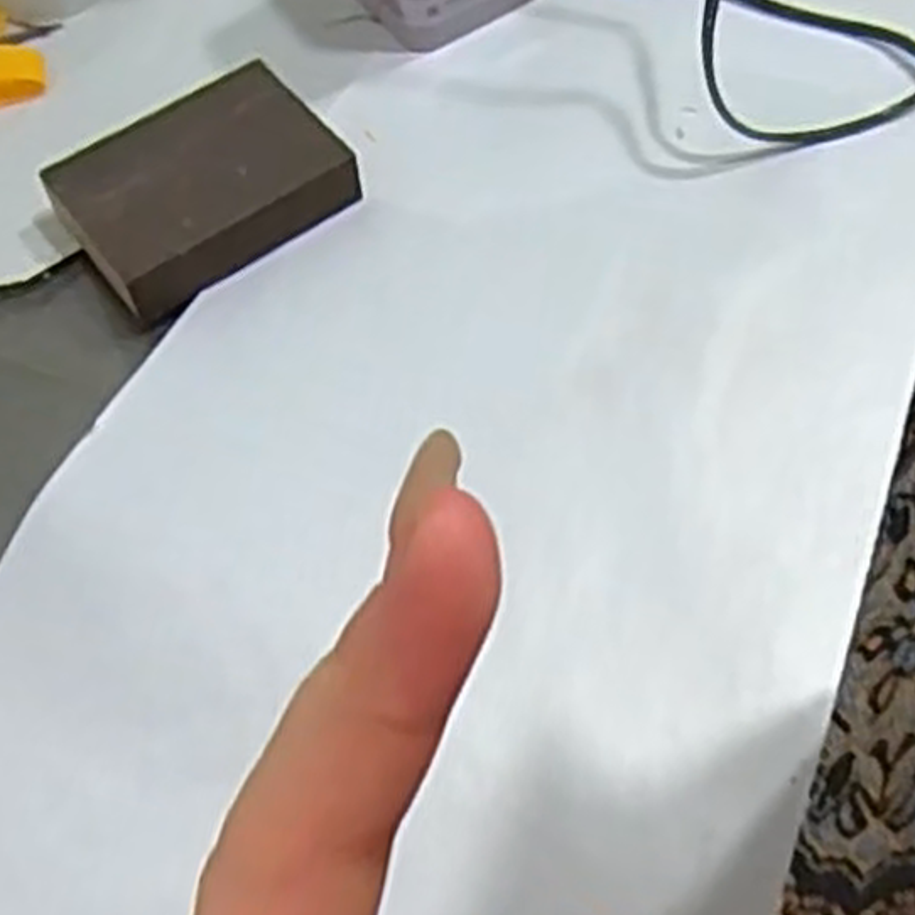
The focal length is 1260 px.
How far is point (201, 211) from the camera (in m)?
0.46
